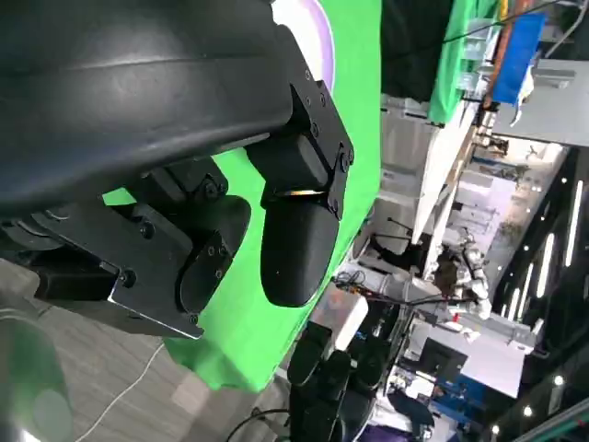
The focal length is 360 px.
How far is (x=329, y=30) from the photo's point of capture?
0.455 metres

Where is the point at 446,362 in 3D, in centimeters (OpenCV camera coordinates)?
(184.8, 176.2, 451.8)

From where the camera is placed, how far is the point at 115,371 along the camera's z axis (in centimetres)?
142.4

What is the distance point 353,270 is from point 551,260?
110.25 inches

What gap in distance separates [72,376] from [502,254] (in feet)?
19.233

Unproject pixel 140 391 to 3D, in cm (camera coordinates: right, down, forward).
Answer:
(-69.3, 74.1, 156.6)

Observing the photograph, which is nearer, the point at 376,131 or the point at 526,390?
the point at 376,131

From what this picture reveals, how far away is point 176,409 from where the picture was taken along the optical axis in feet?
6.024

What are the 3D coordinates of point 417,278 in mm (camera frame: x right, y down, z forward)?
(1500, 716, 4613)

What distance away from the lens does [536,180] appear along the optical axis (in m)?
4.941

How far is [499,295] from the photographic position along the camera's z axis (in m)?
5.838

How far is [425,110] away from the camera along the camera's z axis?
1.155 metres

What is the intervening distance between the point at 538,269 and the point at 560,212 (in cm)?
84.9

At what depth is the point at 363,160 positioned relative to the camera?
2.601 ft

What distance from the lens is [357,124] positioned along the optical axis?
0.705 meters

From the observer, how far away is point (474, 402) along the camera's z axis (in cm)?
514.5

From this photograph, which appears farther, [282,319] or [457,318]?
[457,318]

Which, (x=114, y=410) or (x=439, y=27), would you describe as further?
(x=114, y=410)

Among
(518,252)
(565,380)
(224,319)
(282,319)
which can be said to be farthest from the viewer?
(518,252)

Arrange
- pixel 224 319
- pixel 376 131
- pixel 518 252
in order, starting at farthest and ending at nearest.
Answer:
pixel 518 252 → pixel 376 131 → pixel 224 319

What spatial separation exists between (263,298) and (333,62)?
0.362 meters

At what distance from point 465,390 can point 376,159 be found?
5440mm

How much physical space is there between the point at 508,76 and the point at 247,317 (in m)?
1.017
